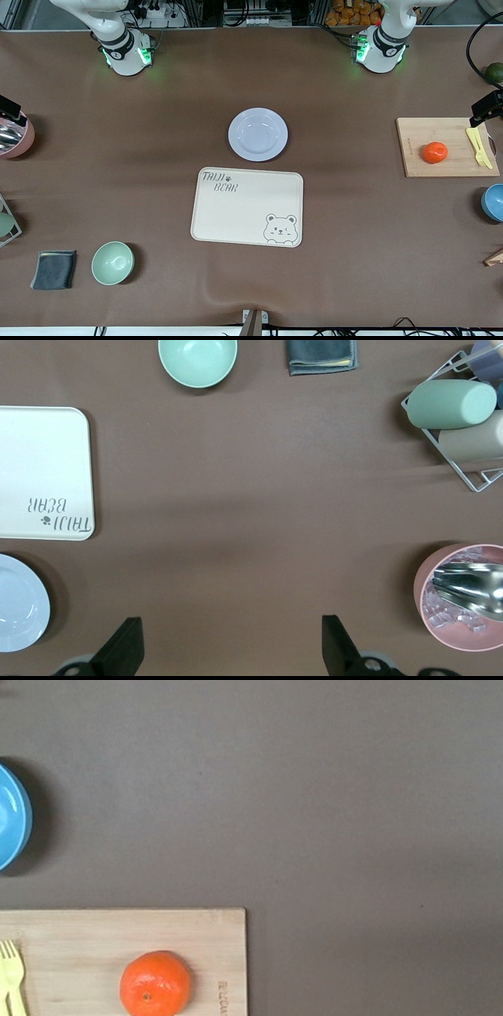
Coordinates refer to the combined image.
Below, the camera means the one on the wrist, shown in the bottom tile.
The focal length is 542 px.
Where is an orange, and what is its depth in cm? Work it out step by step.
Pixel: (158, 985)
Opposite edges: (120, 986), (192, 986)
Span in the image = 192 - 120 = 72 px
Physical span ≈ 7.7 cm
Distance from the camera = focal length * physical span / span in the image = 542 * 7.7 / 72 = 58.0 cm
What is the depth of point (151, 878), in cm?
61.8
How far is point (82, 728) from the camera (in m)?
0.594
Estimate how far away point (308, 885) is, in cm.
61.5
